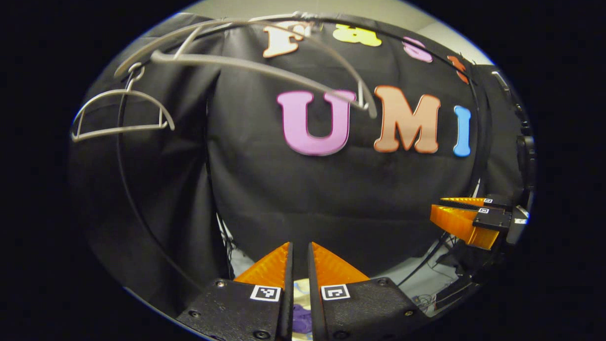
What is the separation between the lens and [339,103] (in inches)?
21.17

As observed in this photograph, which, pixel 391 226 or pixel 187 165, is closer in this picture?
pixel 187 165

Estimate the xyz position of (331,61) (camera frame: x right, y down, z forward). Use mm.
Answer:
(114, -489, 478)

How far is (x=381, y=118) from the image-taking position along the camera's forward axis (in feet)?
1.605

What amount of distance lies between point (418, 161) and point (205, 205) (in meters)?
0.920

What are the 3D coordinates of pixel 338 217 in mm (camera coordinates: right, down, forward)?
(144, 215, 607)

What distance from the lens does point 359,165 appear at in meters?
0.569

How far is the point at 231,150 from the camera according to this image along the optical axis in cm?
62.5

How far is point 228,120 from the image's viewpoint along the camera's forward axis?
610 mm

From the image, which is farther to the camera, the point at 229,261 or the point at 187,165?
the point at 229,261

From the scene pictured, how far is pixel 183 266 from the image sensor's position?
37.3 cm

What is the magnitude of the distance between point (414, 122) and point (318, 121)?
38.1cm

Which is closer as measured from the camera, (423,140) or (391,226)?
(423,140)

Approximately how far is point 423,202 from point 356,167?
1.253ft

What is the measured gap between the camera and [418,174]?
52.5 cm

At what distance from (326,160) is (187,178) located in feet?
1.850

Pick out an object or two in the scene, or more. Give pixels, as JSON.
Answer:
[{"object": "grey floor", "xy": [429, 285]}, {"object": "purple garment", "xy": [303, 317]}, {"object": "bare grey hanger", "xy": [261, 67]}]

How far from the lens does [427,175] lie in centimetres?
51.9
